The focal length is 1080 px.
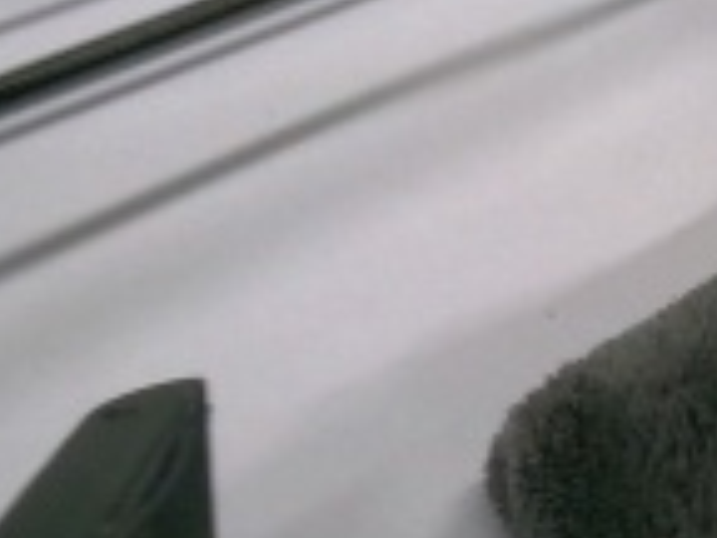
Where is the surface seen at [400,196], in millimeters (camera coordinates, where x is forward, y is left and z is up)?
(167, -7, 11)

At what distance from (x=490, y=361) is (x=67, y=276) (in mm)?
60

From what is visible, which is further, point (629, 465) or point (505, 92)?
point (505, 92)

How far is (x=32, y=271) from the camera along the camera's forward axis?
0.15 meters

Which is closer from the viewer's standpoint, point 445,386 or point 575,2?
point 445,386

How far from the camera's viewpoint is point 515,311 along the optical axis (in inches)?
6.27

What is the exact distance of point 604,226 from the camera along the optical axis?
0.17 metres

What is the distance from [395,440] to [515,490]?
0.02m

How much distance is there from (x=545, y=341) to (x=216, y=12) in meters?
0.07

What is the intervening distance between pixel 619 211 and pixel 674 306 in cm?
2.9

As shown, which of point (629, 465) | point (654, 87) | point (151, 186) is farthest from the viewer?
point (654, 87)

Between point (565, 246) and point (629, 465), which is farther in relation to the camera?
point (565, 246)

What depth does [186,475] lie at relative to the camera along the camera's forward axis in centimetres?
8.8

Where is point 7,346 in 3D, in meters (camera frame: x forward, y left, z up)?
(0.145, 0.046, -0.011)

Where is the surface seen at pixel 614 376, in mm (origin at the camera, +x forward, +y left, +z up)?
(139, -33, -14)

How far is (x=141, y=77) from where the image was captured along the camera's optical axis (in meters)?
0.17

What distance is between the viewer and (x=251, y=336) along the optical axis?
5.94 inches

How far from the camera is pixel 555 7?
0.636 feet

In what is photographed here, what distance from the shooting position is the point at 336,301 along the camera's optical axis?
6.13 inches

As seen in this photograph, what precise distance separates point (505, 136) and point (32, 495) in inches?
4.54

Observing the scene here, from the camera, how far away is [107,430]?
89mm

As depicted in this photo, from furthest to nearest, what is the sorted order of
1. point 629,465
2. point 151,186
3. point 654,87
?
point 654,87 → point 151,186 → point 629,465
